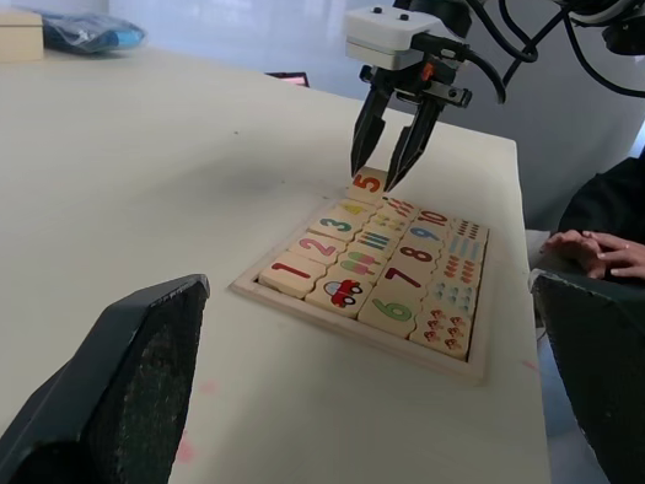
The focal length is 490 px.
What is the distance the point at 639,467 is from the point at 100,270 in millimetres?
230

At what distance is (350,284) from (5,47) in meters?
0.563

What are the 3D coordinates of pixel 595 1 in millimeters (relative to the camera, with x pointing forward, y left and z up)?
(366, -212, 187)

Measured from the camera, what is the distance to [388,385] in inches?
8.15

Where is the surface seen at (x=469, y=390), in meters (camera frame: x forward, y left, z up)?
(0.215, -0.066, -0.066)

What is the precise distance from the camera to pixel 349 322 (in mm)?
238

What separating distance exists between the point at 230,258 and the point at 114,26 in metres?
0.586

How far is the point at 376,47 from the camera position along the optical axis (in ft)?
1.058

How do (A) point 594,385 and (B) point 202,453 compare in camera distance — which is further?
(B) point 202,453

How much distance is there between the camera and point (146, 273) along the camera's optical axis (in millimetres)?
243

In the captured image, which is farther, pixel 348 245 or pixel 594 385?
pixel 348 245

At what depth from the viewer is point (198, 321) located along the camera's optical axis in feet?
0.329

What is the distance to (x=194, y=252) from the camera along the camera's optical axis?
10.65 inches

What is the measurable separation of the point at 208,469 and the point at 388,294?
141 millimetres

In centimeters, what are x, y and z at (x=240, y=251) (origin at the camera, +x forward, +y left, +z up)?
(28.2, 4.8, -0.5)

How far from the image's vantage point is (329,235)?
1.046 feet

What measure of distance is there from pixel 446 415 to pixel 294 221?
0.176m

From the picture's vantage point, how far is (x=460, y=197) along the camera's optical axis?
45.1cm

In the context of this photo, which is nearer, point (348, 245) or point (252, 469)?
point (252, 469)

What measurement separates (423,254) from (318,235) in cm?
7.0

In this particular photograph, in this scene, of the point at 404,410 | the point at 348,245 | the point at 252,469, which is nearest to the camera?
the point at 252,469

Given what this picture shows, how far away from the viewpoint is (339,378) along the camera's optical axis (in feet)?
0.672

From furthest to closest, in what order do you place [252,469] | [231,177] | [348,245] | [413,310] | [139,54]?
1. [139,54]
2. [231,177]
3. [348,245]
4. [413,310]
5. [252,469]
